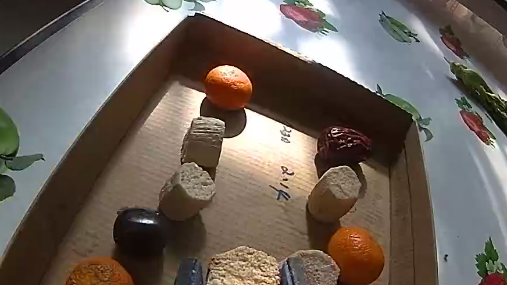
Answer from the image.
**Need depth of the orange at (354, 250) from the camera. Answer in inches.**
The orange at (354, 250) sits about 7.2 inches away.

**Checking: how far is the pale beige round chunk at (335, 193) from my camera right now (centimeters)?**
20.0 centimeters from the camera.

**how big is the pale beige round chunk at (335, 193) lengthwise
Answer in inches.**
It measures roughly 1.5 inches.

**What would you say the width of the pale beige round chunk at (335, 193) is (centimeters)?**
Somewhere near 2.6 centimeters.

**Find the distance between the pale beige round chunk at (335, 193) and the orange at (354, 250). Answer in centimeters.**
Roughly 3.5 centimeters in a straight line.

